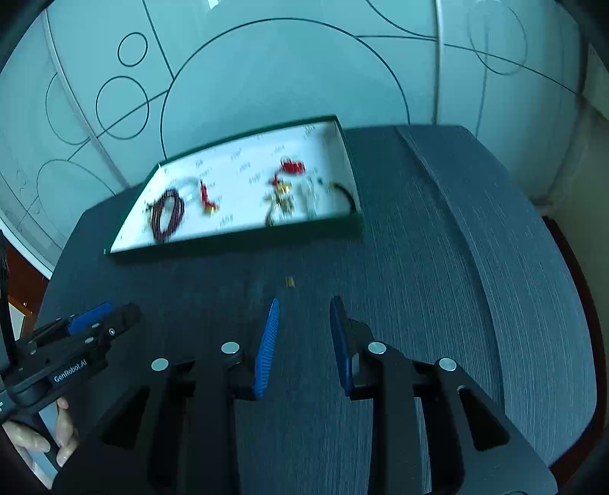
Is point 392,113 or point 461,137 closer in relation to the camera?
point 461,137

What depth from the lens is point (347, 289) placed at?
0.184 meters

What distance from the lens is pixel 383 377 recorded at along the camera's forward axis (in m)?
0.061

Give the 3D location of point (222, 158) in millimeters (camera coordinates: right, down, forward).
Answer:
(-137, -148, 357)

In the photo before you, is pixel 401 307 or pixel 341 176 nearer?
pixel 401 307

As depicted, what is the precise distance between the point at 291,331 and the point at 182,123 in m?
0.416

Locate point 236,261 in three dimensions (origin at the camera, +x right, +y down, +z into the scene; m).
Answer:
(-0.067, 0.014, 0.223)

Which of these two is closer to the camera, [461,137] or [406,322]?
[406,322]

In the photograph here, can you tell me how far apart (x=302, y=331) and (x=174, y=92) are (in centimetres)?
43.2

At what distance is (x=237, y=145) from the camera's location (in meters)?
0.344

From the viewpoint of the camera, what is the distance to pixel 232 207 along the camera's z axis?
274 millimetres

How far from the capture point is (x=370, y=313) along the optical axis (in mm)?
169

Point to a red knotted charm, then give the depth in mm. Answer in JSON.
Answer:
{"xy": [206, 200], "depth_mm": 280}

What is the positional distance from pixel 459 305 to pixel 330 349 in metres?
0.109

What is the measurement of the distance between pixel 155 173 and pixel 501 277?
1.696 ft

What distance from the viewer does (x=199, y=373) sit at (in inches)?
2.40

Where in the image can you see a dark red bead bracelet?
(168, 213)

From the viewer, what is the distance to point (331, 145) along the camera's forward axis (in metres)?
0.314

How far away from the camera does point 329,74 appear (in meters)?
0.305
